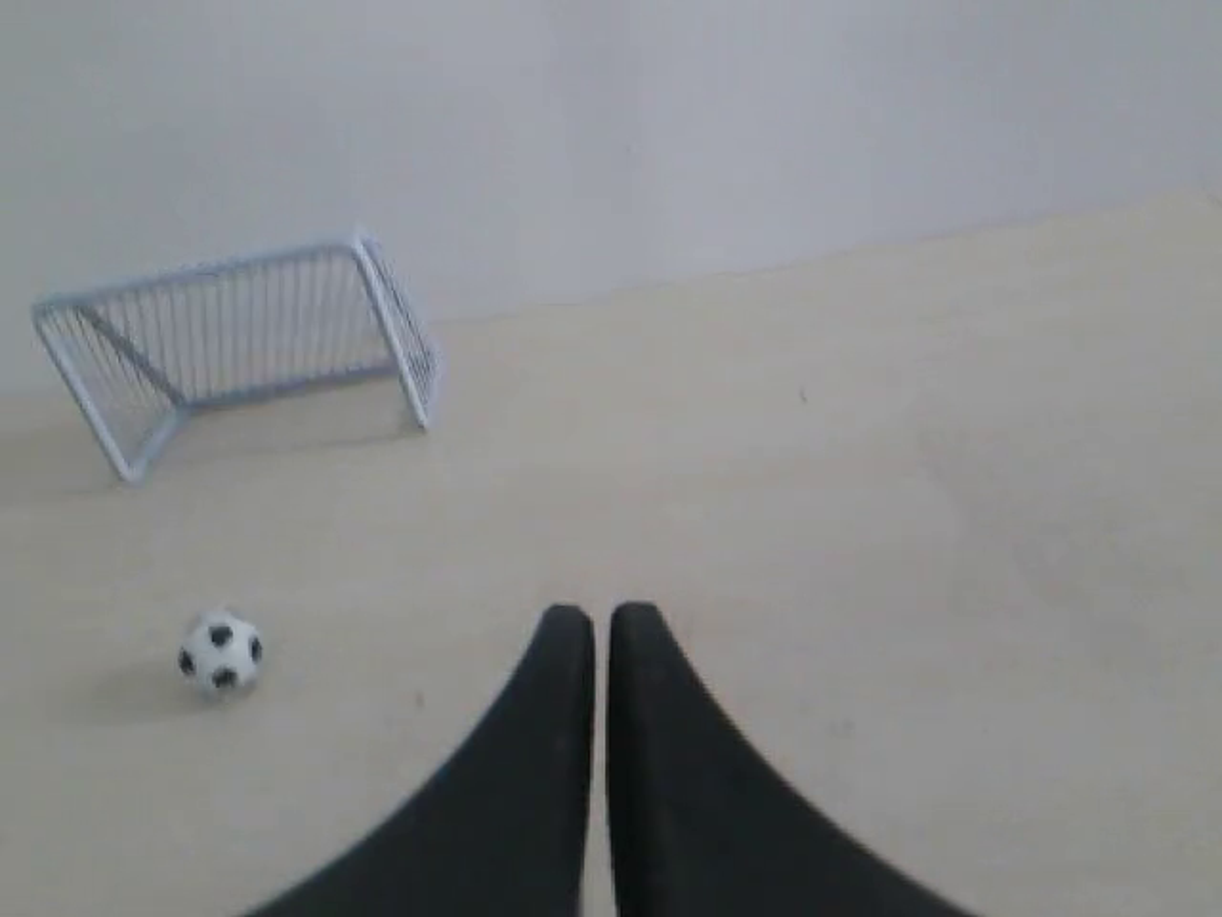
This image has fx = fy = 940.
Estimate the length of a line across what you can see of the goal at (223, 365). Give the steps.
Actual size ≈ 22.2 cm
Endpoints: (75, 397), (424, 323)
Size in pixels = √((424 - 75)² + (397 - 323)²) = 357 px
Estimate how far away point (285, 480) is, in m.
0.591
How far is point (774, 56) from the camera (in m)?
0.634
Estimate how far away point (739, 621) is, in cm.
41.4
